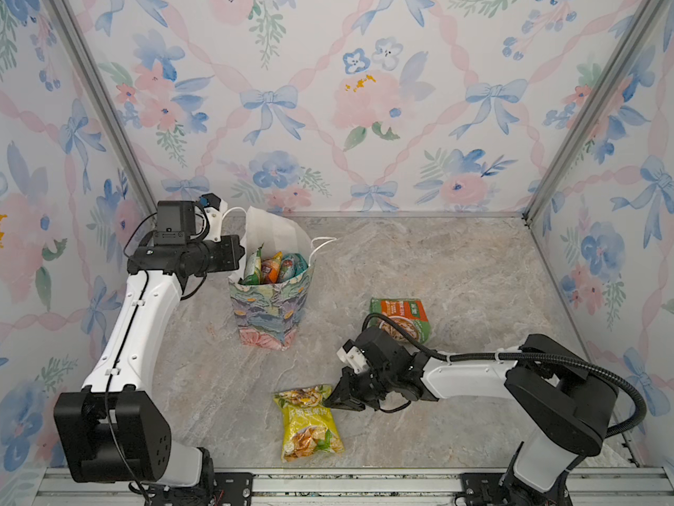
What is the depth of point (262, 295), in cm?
77.6
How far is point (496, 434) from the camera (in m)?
0.828
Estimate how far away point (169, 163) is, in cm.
112.2
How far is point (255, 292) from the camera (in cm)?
76.8
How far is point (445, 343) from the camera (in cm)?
96.2
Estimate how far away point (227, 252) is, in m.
0.723
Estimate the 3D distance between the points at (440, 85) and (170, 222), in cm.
72.6
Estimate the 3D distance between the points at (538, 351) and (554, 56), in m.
0.745
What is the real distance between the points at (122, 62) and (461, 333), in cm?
103.2
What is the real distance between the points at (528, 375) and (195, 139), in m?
0.947
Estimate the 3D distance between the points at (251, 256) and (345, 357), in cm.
30.4
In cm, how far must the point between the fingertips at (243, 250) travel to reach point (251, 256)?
5.8
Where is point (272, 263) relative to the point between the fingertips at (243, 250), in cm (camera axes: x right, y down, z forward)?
5.3, 2.9, 7.4
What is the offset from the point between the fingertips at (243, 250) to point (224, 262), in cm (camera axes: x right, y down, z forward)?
-1.5, 2.4, -10.1
